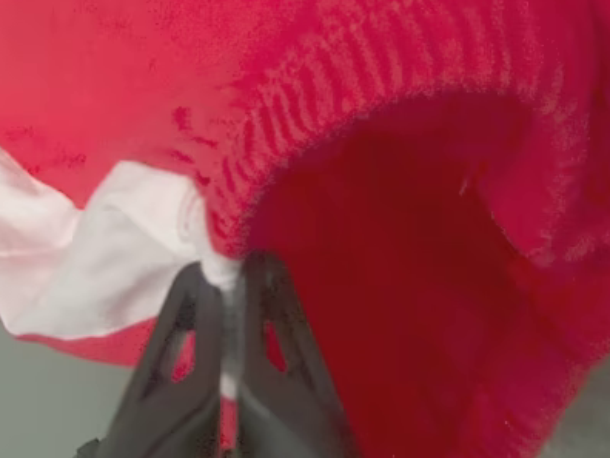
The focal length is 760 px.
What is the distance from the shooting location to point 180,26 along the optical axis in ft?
0.537

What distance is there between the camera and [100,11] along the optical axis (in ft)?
0.597

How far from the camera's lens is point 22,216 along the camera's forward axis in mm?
205

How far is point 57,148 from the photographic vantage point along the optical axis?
198 millimetres

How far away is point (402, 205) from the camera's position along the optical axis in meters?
0.139

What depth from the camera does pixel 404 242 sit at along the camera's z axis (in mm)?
138

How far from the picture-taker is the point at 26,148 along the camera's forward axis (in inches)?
8.22

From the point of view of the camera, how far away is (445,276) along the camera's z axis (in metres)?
0.139
